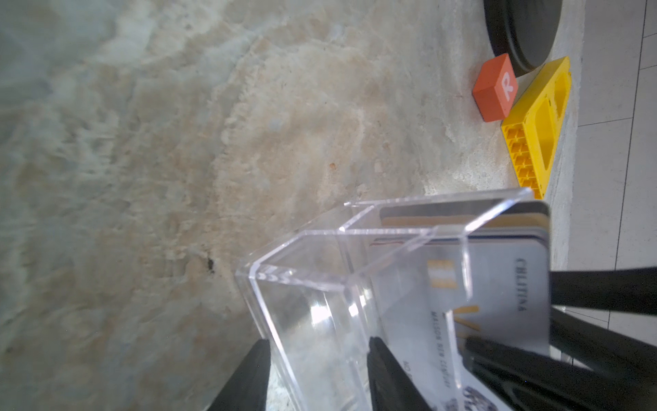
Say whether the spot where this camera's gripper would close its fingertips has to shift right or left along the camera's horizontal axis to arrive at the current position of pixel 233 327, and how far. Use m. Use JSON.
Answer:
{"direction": "left", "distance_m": 0.034}

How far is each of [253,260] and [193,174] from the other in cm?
3.9

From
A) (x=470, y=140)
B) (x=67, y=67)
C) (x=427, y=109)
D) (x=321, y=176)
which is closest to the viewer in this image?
(x=67, y=67)

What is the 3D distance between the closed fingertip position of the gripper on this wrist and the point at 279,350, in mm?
18

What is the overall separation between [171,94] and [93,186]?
0.122ft

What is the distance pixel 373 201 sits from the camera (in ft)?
0.437

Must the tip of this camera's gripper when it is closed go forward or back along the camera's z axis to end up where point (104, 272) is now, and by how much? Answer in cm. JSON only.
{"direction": "back", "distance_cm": 2.1}

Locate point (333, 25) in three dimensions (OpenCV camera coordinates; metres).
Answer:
(0.008, -0.091, 0.117)

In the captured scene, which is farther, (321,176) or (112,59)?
(321,176)

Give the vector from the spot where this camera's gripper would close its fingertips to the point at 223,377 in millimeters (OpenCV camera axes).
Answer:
(-38, 11, 1)

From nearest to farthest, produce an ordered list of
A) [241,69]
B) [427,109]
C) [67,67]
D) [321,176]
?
[67,67]
[241,69]
[321,176]
[427,109]

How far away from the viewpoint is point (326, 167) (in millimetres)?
119

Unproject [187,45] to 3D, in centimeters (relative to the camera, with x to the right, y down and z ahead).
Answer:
(-4.7, -5.7, 8.2)

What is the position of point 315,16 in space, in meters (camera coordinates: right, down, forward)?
(-0.002, -0.091, 0.111)

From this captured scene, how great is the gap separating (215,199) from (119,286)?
0.040m

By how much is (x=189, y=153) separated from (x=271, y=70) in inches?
1.93

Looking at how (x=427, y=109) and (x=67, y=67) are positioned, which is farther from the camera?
(x=427, y=109)

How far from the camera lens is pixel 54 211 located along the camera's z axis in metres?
0.066

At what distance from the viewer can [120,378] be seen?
7.7cm

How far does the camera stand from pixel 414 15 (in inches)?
5.96

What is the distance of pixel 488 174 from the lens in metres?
0.231

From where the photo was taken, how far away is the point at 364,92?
0.131m

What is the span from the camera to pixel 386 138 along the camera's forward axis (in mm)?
143

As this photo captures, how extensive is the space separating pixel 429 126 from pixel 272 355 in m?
0.171

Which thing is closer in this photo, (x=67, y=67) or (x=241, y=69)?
(x=67, y=67)

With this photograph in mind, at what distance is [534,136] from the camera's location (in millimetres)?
251

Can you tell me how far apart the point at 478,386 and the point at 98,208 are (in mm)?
157
